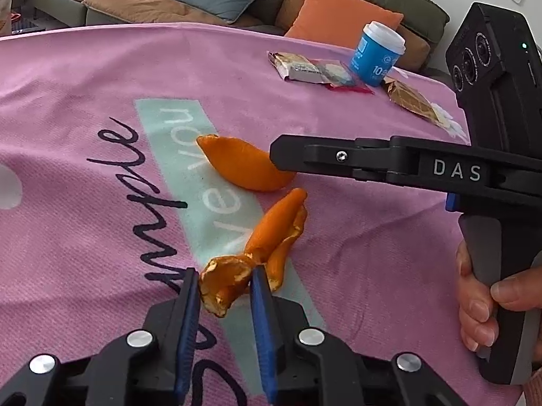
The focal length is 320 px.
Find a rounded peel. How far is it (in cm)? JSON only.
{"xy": [243, 166], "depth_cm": 17.5}
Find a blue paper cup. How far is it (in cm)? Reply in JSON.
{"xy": [377, 53], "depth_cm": 32.1}
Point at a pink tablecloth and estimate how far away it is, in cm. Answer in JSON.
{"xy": [10, 129], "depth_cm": 15.2}
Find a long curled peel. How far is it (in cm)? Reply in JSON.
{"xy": [262, 250], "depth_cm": 13.5}
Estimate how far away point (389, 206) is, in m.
0.207
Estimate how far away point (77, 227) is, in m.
0.132
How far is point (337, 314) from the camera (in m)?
0.144
